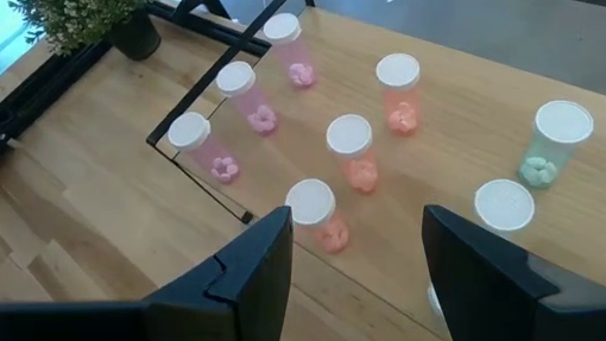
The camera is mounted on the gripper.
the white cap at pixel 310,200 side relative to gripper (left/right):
left
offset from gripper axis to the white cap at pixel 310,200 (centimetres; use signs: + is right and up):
(-2.0, -4.0)
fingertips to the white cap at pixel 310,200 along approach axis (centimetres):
8.9
